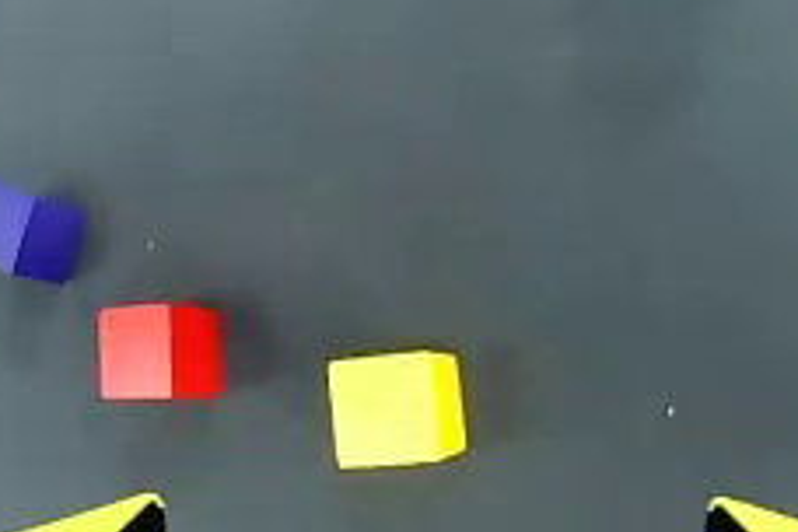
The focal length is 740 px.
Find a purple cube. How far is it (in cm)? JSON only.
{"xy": [22, 229], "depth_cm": 24.2}
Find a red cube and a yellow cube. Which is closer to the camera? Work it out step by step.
Red cube: at (155, 351), depth ≈ 21.7 cm
Yellow cube: at (397, 411), depth ≈ 19.3 cm
Compare the depths: 19.3 < 21.7
Closer to the camera: yellow cube
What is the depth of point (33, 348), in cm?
26.8
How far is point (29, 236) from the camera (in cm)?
24.5
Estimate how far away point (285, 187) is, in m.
0.247
